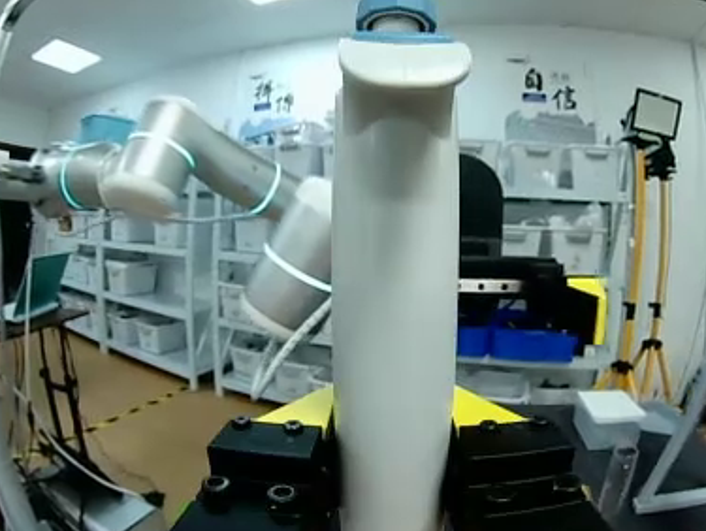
What's the straight distance from the surface at column 688, row 34 over to the surface at column 688, row 354? Measure in m.
About 2.24 m
Give the depth of the surface at column 688, row 34 relative to the camera. Measure in m.
About 1.64 m
how much deeper in the frame is the surface at column 302, row 46 than the surface at column 230, row 4
Measure in m.
About 0.51 m
Estimate depth: the surface at column 563, row 132. Measure in m.
About 2.13 m
Tell me the distance between the surface at column 147, row 339 and the surface at column 563, row 132. Measure in m.
About 3.32 m
Find the distance between the surface at column 147, row 339 and the camera. Measure in m.
About 2.80 m
How far into the scene is the surface at column 484, row 396, counting from the camera? Measure in m.
About 1.98 m
Camera-to-surface at column 688, row 354 range? Measure in m.
About 1.88 m
